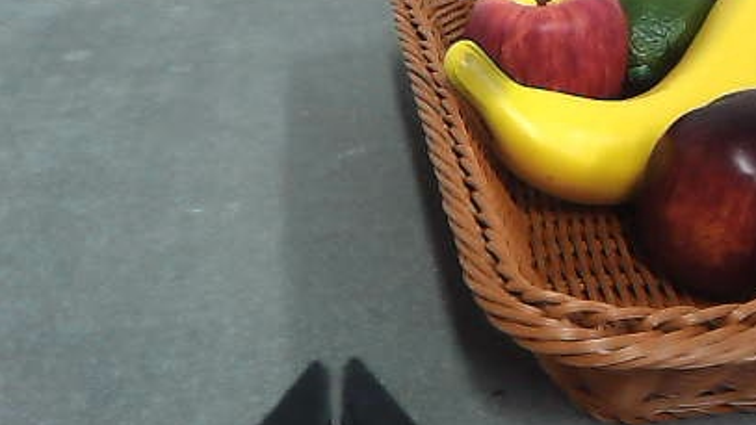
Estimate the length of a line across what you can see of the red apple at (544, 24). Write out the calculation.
Real span ≈ 6.4 cm
Edges: (473, 10), (626, 41)
Span in pixels = √((626 − 473)² + (41 − 10)²) = 156 px
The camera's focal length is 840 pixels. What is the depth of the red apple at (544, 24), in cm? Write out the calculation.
Depth = focal length × real span / span in pixels = 840 × 6.4 / 156 = 34.5 cm
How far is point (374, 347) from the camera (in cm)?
29.5
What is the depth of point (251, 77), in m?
0.49
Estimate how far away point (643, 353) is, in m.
0.20
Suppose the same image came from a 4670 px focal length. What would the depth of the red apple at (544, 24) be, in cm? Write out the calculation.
Depth = focal length × real span / span in pixels = 4670 × 6.4 / 156 = 191.6 cm
